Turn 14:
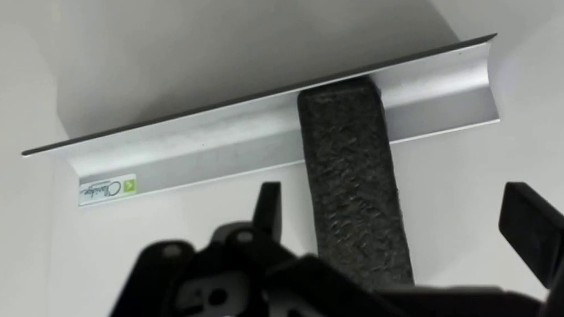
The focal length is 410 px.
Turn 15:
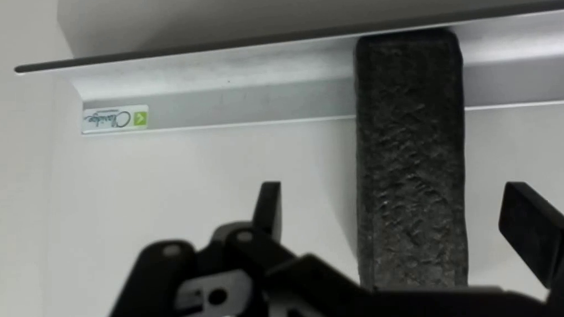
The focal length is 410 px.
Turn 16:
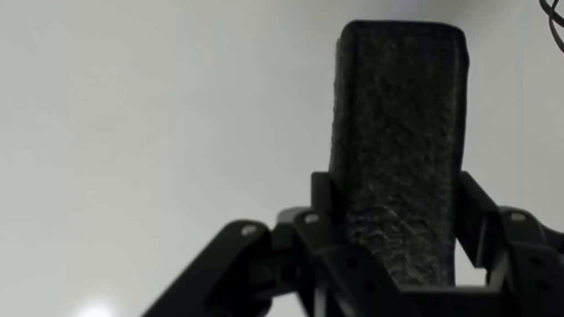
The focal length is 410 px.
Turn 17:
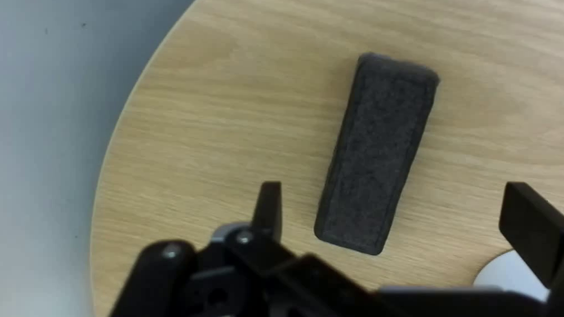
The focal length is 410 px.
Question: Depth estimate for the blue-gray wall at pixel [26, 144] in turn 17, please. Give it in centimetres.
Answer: About 36.8 centimeters.

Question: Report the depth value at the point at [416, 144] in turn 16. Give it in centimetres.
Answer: Its depth is about 14.3 centimeters.

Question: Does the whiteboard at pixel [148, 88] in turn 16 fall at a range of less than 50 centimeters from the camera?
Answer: yep

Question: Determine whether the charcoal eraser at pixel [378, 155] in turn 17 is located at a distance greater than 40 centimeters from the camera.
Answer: nope

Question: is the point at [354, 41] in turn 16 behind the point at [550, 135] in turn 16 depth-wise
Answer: nope

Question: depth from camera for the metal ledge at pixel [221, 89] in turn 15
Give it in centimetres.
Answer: Maybe 26.1 centimeters.

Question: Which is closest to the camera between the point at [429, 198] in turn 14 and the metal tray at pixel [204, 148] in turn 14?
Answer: The point at [429, 198] in turn 14, it seems.

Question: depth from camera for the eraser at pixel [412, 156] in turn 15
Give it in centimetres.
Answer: 18.6 centimeters, roughly.

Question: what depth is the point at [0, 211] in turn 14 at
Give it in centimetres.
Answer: I'd say 36.9 centimeters.

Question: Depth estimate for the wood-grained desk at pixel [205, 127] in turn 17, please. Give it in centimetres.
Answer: About 31.3 centimeters from the camera.

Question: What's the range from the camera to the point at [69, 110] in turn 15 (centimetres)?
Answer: Close to 30.6 centimeters.

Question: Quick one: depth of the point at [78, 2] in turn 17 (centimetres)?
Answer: The depth is 38.1 centimeters.

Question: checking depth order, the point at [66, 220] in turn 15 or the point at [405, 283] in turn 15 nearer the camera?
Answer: The point at [405, 283] in turn 15 is closest.

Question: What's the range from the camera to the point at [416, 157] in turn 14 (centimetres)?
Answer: Somewhere near 25.8 centimeters.

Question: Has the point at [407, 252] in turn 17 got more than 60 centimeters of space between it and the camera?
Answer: nope

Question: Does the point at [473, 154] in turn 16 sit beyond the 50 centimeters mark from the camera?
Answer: nope

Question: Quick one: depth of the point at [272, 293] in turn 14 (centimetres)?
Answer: Looks like 9.5 centimeters.

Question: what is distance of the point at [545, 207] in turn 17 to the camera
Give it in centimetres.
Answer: Looks like 12.7 centimeters.

